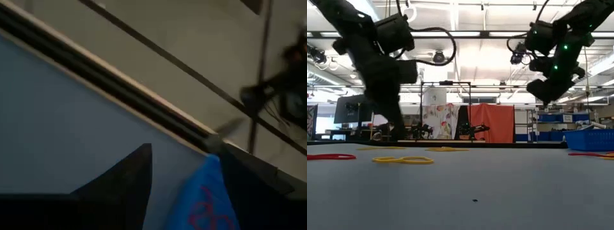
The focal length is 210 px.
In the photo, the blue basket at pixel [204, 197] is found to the right of the gripper.
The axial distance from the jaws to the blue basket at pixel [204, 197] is 11 cm.
